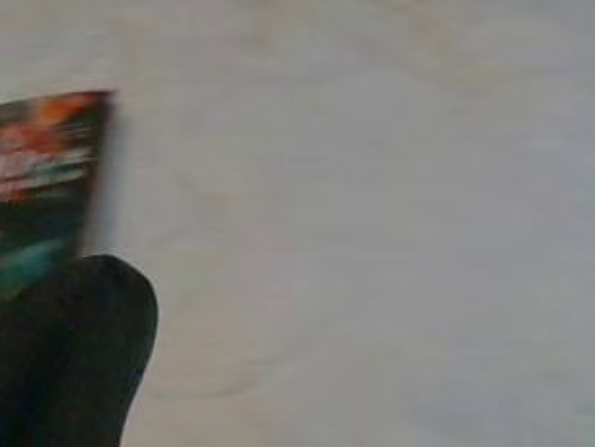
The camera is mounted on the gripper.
Operator: Estimate how far pixel (580, 108) lies from pixel (315, 123) in the physical scene.
Robot: About 161 millimetres.
Operator: hey which is further back, pixel (315, 123) or pixel (127, 405)
Robot: Pixel (315, 123).
Operator: In three-dimensional space, how far apart are pixel (300, 116) and pixel (127, 405)?
Robot: About 402 millimetres.
Operator: Along the viewing direction, how far away is pixel (300, 116)?
Robot: About 488 millimetres.
Operator: Which lies at the greater depth: pixel (96, 60) or pixel (580, 108)?
Robot: Pixel (96, 60).
Operator: Work out which of pixel (87, 79) and pixel (52, 267) is closer to the camera.
Robot: Pixel (52, 267).
